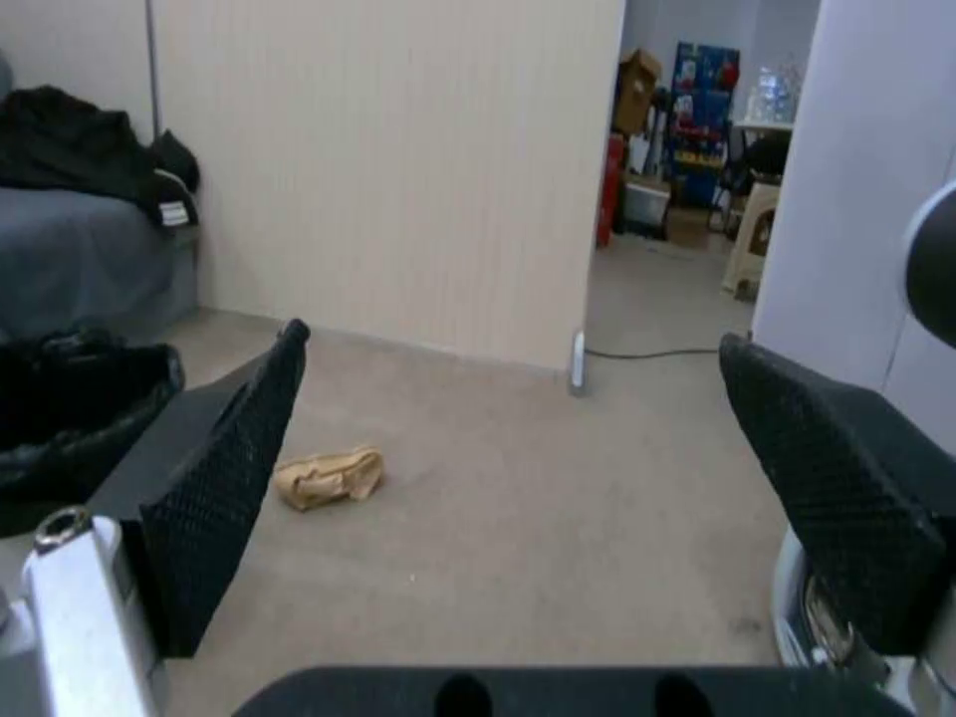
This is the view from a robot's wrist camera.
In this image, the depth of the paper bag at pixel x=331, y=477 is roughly 83.8 centimeters.
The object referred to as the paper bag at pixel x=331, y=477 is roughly 18.6 centimeters long.
